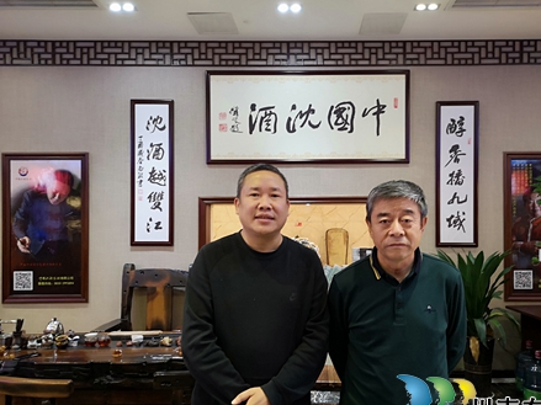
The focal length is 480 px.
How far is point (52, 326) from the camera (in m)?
3.380
